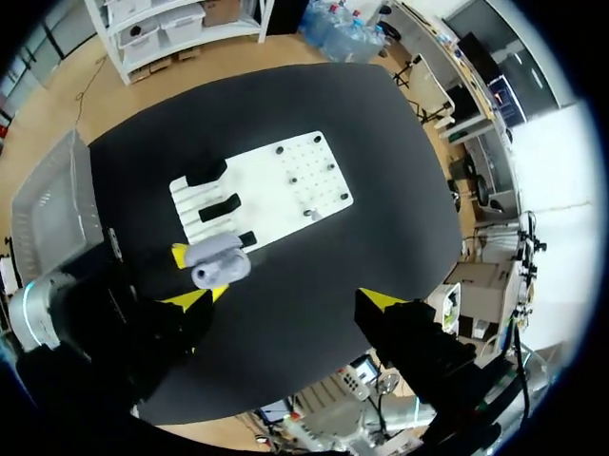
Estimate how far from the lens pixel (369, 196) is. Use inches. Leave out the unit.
15.3
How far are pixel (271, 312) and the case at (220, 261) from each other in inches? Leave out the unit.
8.6
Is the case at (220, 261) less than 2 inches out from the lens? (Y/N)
N.
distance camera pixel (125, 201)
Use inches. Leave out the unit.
10.4
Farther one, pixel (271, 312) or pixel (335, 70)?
pixel (335, 70)
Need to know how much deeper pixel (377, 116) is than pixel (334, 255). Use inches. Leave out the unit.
2.3
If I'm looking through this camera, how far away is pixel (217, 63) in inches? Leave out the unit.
42.0
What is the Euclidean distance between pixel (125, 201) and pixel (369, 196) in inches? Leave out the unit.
18.5
